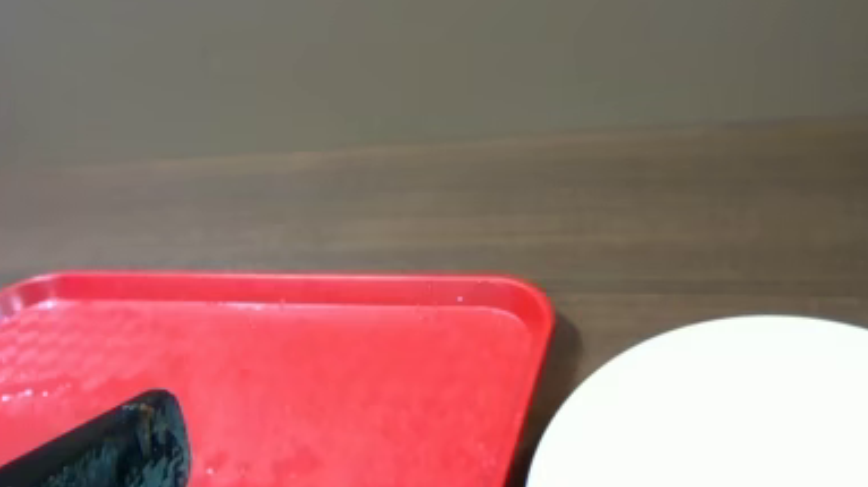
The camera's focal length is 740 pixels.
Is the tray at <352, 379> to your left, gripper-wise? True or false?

True

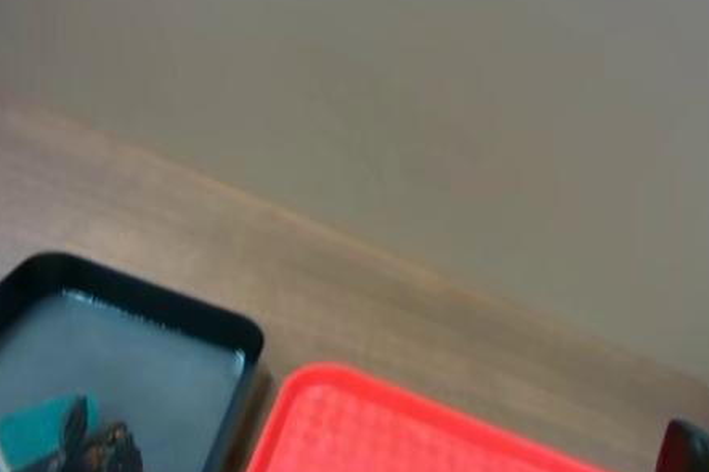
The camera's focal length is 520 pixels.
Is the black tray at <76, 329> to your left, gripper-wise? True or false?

True

